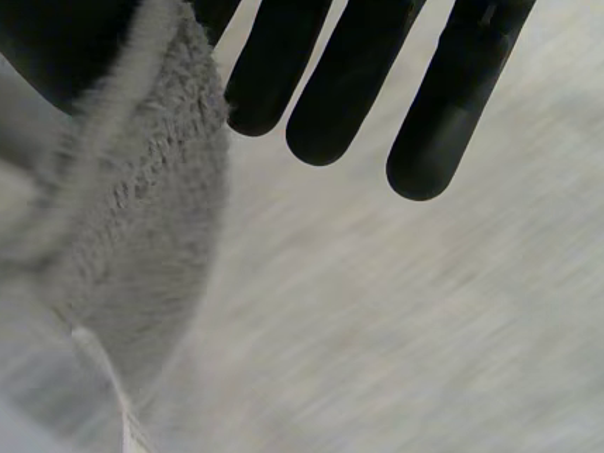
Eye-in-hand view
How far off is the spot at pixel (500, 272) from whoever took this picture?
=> 51.5 cm
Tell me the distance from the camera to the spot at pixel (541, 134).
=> 51.7 cm
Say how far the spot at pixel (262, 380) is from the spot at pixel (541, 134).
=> 34.0 cm
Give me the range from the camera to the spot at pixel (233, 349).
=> 53.4 cm
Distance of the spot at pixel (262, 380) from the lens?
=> 52.8 cm
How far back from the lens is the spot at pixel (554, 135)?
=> 51.6 cm
